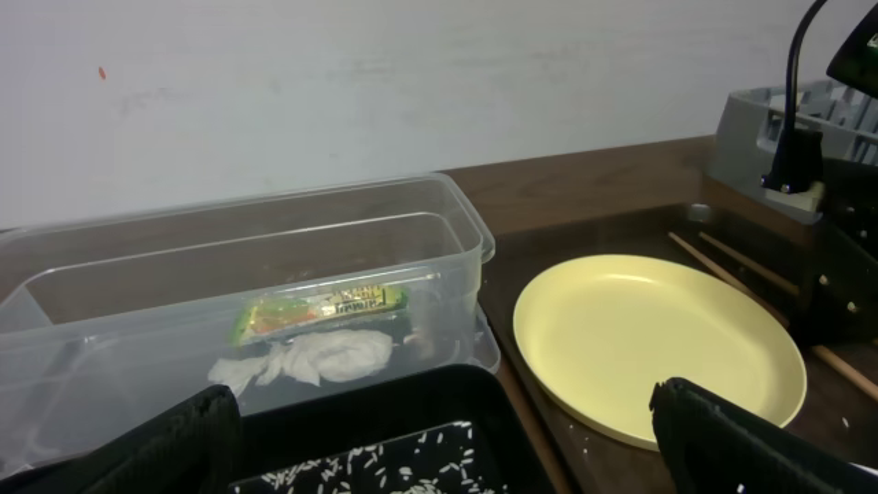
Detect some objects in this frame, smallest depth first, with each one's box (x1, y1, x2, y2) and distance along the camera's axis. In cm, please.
1. clear plastic container: [0, 174, 499, 476], 21.6 cm
2. brown serving tray: [479, 204, 878, 494], 26.5 cm
3. black tray: [0, 365, 554, 494], 27.0 cm
4. white crumpled tissue: [207, 329, 392, 397], 28.7 cm
5. yellow plate: [513, 255, 807, 450], 33.3 cm

